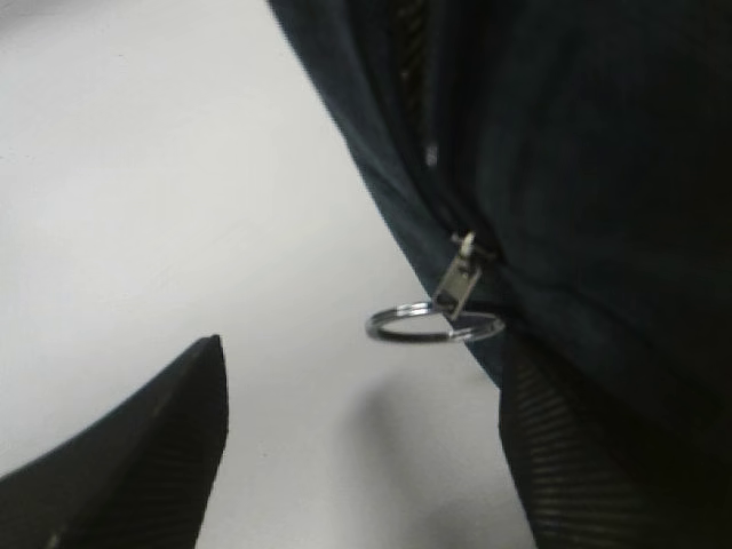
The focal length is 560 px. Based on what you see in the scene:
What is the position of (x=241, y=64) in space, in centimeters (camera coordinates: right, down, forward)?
(-7.0, -10.4, 31.0)

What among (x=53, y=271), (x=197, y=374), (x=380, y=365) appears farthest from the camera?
(x=53, y=271)

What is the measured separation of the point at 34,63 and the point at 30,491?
38.1 cm

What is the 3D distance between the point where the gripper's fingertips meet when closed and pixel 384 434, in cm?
7.3

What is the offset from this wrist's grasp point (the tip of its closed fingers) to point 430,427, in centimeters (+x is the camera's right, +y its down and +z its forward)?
(2.1, 3.1, 6.1)

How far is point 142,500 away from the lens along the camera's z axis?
2.98 inches

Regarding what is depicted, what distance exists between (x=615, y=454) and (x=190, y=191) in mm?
236

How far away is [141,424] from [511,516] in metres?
0.121

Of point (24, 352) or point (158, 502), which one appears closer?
point (158, 502)

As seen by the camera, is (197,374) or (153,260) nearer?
(197,374)

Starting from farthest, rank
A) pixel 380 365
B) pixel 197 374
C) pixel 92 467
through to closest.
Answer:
pixel 380 365, pixel 197 374, pixel 92 467

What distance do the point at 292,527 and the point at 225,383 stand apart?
0.087 metres

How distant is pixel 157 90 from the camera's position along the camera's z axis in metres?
0.319

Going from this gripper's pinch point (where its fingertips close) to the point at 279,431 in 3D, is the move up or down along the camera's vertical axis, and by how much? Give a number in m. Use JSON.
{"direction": "down", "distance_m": 0.036}

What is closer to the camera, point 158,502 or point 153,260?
point 158,502

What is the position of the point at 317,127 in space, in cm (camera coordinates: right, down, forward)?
(-2.5, -6.1, 27.0)

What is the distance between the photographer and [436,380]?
19.0 centimetres

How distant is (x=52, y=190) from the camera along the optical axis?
298 millimetres

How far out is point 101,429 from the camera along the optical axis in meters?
0.082

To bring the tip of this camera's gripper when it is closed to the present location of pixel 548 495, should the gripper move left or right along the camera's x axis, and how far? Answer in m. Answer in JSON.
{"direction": "right", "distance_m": 0.031}

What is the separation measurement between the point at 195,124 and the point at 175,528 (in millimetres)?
242

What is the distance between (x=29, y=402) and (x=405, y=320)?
15.9 centimetres

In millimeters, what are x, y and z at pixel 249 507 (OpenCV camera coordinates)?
(-39, 83, 185)

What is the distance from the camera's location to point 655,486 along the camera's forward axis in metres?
0.067

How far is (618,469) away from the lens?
0.233 ft

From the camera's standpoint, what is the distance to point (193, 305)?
23.5 centimetres

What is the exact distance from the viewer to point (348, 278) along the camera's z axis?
0.221 metres
